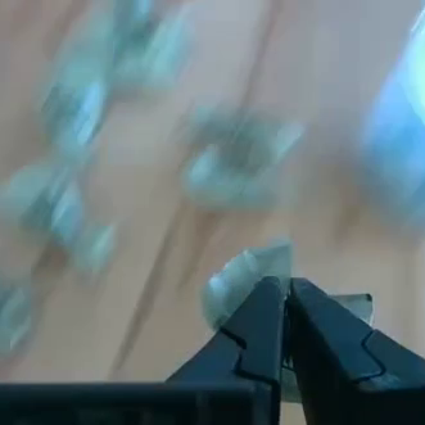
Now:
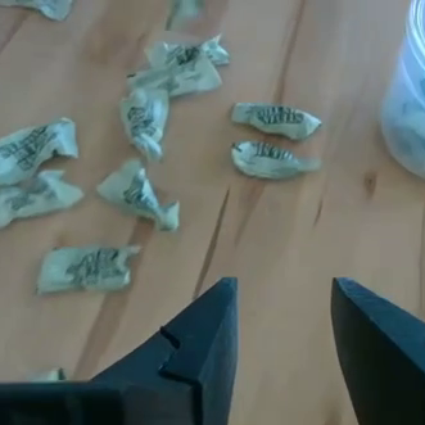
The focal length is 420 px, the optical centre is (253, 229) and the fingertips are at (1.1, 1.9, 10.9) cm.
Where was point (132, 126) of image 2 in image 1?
[51, 116]
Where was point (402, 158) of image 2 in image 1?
[385, 193]
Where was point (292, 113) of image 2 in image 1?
[262, 128]
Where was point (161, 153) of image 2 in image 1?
[87, 159]
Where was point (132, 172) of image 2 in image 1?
[47, 177]
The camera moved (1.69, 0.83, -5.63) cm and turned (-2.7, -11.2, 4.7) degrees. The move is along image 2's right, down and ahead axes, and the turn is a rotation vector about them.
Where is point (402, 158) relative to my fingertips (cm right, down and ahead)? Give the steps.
In image 1: (385, 193)
Lens distortion: small
With the camera's turn undone = (385, 193) rotated by (2.7, 11.2, -4.7) degrees = (479, 154)
Shift in x = 479 - 402 = 77 px
Pixels from centre = 479 - 253 = 226 px
Depth = (focal length · move right - pixels from centre · move ahead) / shift = (420 · 1.69 - 226 · (-5.63)) / 77 = (709.8 - (-1272.38)) / 77 = 1982.18 / 77 = 25.7 cm
Right of the camera = (x - centre x) · depth / focal length = (402 - 253) · 25.7 / 420 = 9.1 cm
Down from the camera = (y - centre y) · depth / focal length = (158 - 229) · 25.7 / 420 = -4.3 cm
Offset = (right, down, depth) - fingertips = (9.1, -4.3, 25.7) - (1.1, 1.9, 10.9) = (8.0, -6.2, 14.8) cm
Would the fingertips close on that exact spot? no
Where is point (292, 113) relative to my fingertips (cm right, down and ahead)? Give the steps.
In image 1: (262, 128)
Lens distortion: small
With the camera's turn undone = (262, 128) rotated by (2.7, 11.2, -4.7) degrees = (337, 100)
Shift in x = 337 - 292 = 45 px
Pixels from centre = 337 - 253 = 84 px
Depth = (focal length · move right - pixels from centre · move ahead) / shift = (420 · 1.69 - 84 · (-5.63)) / 45 = (709.8 - (-472.92)) / 45 = 1182.72 / 45 = 26.3 cm
Right of the camera = (x - centre x) · depth / focal length = (292 - 253) · 26.3 / 420 = 2.4 cm
Down from the camera = (y - centre y) · depth / focal length = (113 - 229) · 26.3 / 420 = -7.3 cm
Offset = (right, down, depth) - fingertips = (2.4, -7.3, 26.3) - (1.1, 1.9, 10.9) = (1.3, -9.2, 15.4) cm
Would the fingertips close on that exact spot? no
